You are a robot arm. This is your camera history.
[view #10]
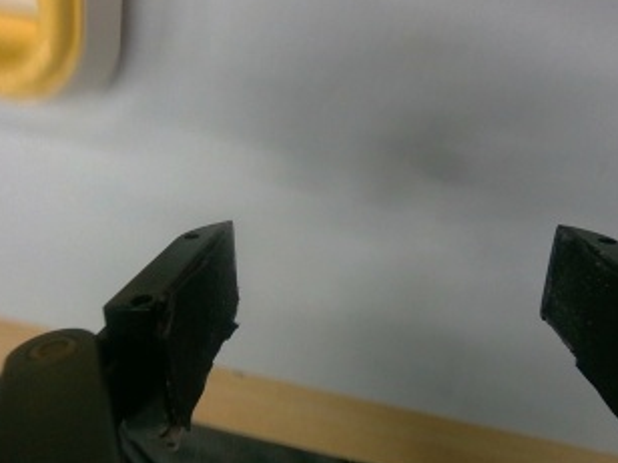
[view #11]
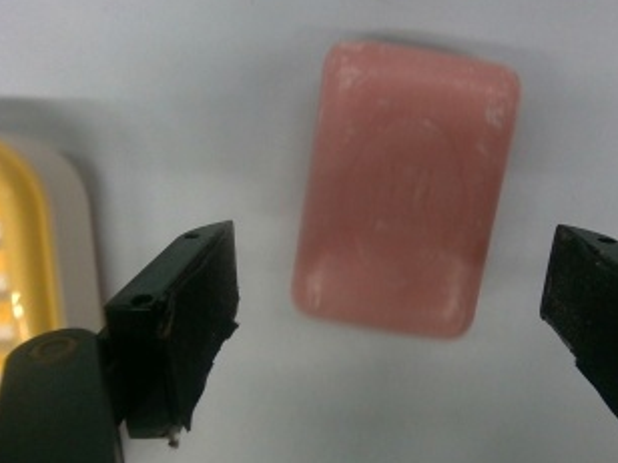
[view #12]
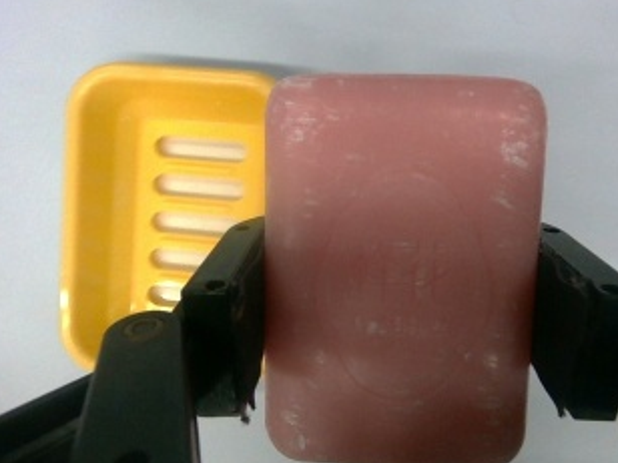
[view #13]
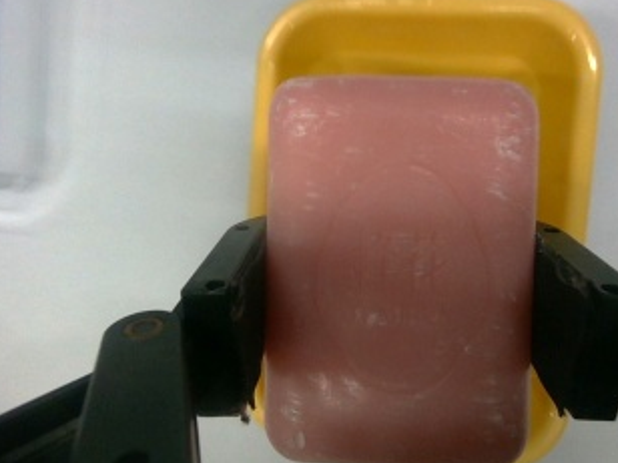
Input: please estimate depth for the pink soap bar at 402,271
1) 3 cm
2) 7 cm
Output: 2)
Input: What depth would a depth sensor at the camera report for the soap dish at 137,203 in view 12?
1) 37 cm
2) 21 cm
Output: 2)
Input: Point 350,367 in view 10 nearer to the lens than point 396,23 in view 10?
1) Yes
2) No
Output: 2)
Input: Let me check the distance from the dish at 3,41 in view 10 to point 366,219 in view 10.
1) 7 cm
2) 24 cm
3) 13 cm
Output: 3)
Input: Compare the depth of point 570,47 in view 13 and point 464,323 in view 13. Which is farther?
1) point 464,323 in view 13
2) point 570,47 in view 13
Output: 2)
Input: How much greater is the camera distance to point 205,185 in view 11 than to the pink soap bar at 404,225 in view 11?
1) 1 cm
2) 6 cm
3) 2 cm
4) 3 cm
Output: 4)
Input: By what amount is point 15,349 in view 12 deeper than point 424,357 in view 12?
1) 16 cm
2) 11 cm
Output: 1)
